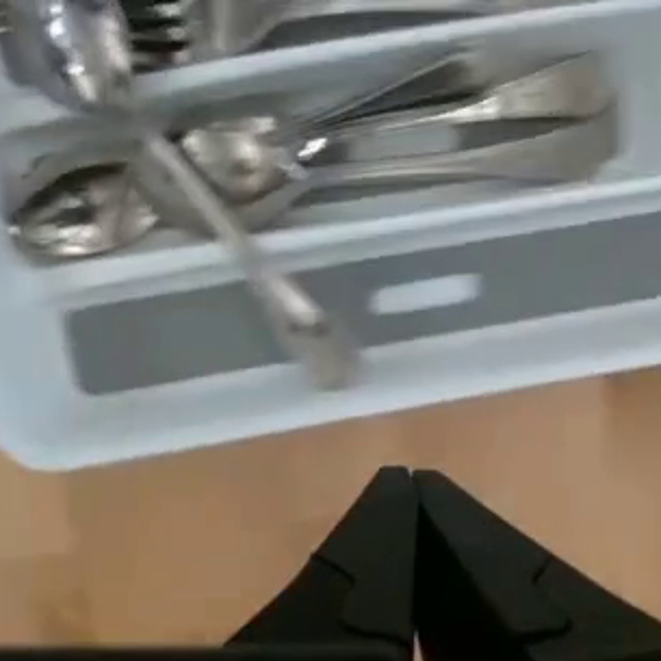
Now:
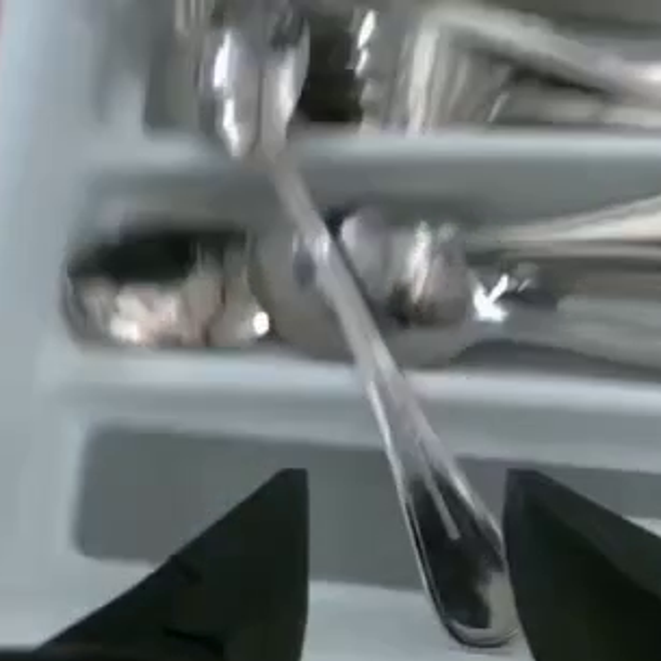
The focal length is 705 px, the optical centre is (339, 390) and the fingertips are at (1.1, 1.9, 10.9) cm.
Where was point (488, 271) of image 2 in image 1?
[295, 146]
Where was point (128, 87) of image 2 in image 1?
out of view
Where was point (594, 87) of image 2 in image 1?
out of view
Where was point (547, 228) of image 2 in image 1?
[328, 107]
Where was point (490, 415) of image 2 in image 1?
[314, 252]
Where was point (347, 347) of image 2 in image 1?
[212, 229]
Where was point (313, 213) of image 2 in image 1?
[163, 133]
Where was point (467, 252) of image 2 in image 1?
[276, 136]
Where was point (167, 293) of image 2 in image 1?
[83, 214]
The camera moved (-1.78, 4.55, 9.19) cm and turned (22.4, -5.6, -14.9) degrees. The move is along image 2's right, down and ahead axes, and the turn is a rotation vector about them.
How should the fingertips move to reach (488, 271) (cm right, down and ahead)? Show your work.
In image 1: (295, 146)
Lens distortion: small
Without the rotation = (295, 146) rotated by (-22.4, 5.6, 14.9) degrees = (391, 434)
Disparity in y = 434 - 271 = 163 px
Pixels from centre = 434 - 390 = 44 px
Depth = (focal length × move down - pixels from centre × move ahead) / disparity = (705 × 4.55 - 44 × 9.19) / 163 = (3207.75 - 404.36) / 163 = 2803.39 / 163 = 17.2 cm
Right of the camera = (x - centre x) × depth / focal length = (488 - 339) × 17.2 / 705 = 3.6 cm
Down from the camera = (y - centre y) × depth / focal length = (271 - 390) × 17.2 / 705 = -2.9 cm
From the fingertips = (right, down, depth) - fingertips = (3.6, -2.9, 17.2) - (1.1, 1.9, 10.9) = (2.5, -4.8, 6.3) cm
Would closing now pinch that exact spot? no
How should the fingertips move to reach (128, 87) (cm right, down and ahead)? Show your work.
In image 1: out of view, so can't triangulate
Estimated depth ≈ 19.1 cm
Right of the camera = (x - centre x) × depth / focal length = (128 - 339) × 19.1 / 705 = -5.7 cm
Down from the camera = (y - centre y) × depth / focal length = (87 - 390) × 19.1 / 705 = -8.2 cm
From the fingertips = (right, down, depth) - fingertips = (-5.7, -8.2, 19.1) - (1.1, 1.9, 10.9) = (-6.8, -10.1, 8.2) cm
Would closing now pinch that exact spot? no
